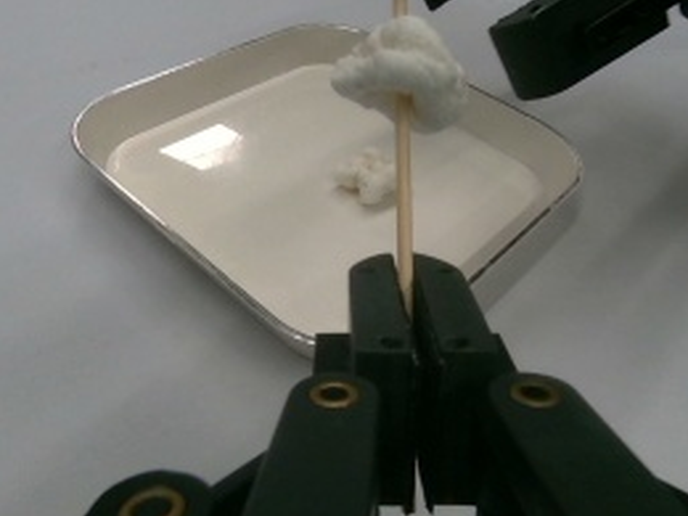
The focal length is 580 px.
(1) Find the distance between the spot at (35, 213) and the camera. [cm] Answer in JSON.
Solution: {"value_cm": 19.7}
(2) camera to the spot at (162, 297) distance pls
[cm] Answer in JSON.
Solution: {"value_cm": 17.8}
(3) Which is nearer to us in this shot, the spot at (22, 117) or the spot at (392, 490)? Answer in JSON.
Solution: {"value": "spot at (392, 490)"}
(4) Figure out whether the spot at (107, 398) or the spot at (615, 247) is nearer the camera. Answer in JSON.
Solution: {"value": "spot at (107, 398)"}
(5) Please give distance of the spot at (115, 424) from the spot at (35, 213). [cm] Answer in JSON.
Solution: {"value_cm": 9.0}
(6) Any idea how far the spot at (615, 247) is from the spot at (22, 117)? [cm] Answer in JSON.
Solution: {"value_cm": 24.1}
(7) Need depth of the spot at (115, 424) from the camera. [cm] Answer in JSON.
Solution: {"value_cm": 14.8}
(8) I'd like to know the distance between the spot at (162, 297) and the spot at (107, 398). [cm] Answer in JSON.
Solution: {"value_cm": 3.7}
